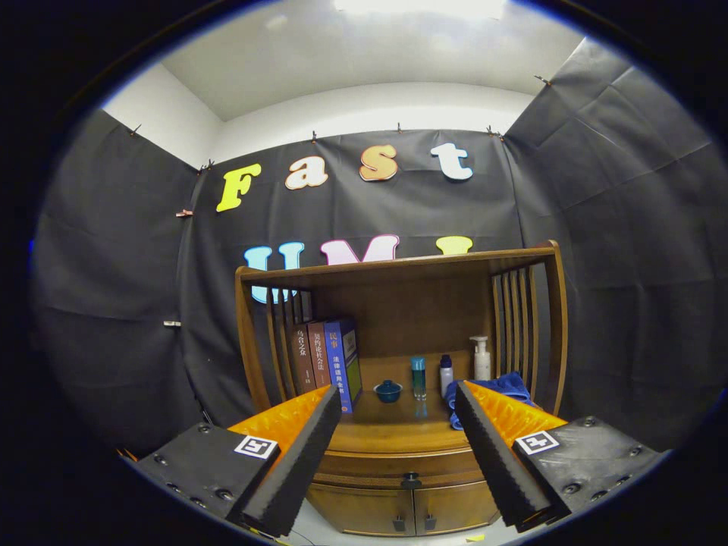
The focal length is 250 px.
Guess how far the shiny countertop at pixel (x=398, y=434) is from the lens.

39.4 cm

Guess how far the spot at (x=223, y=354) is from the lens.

104.8 cm

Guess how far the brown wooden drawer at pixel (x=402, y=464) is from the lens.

29.7 cm

